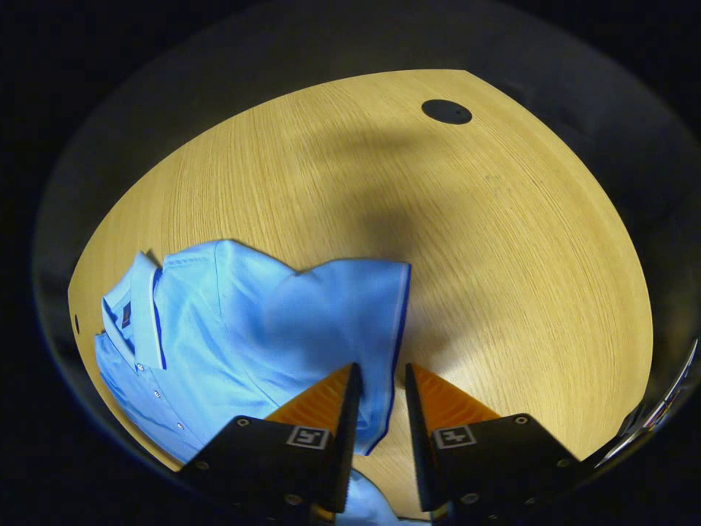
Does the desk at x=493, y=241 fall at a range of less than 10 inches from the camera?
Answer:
yes
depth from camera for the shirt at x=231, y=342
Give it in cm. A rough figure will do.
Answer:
14 centimetres
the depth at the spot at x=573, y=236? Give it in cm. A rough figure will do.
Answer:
13 centimetres
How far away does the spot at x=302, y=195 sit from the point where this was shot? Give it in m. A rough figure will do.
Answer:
0.16 metres
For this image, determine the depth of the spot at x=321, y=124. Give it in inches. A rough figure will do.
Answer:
7 inches
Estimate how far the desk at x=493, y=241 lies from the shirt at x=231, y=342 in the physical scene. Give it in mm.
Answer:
200 millimetres
